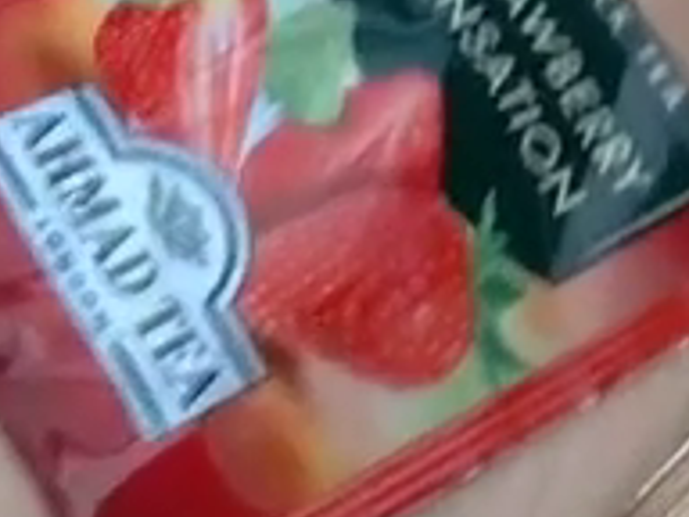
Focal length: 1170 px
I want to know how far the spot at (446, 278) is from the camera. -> Approximately 113 millimetres.
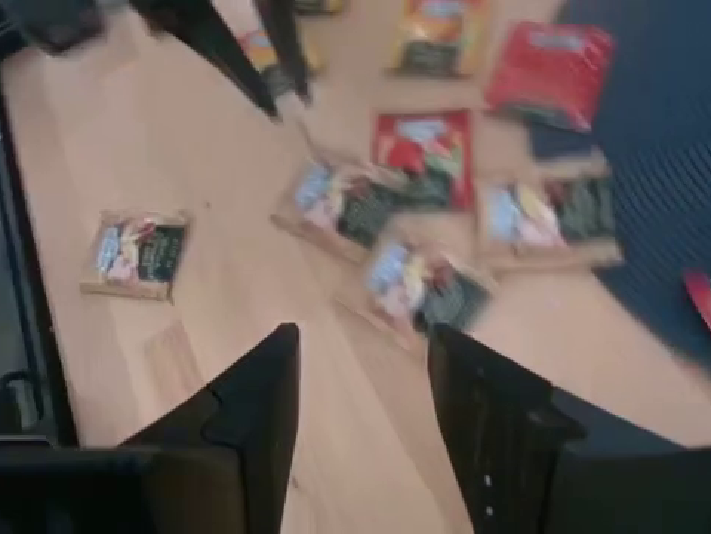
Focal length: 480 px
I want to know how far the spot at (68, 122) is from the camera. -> Approximately 413 millimetres.
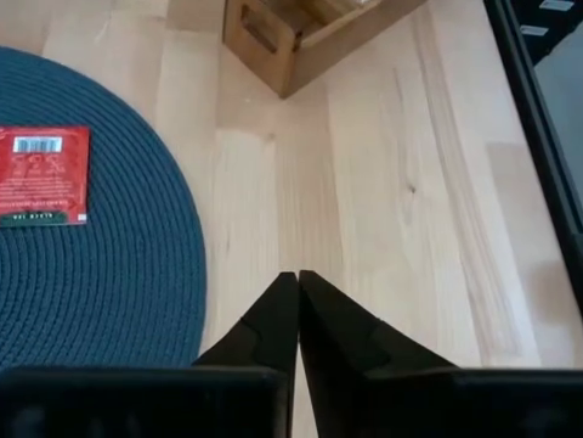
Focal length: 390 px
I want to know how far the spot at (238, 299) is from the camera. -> Approximately 259 millimetres.
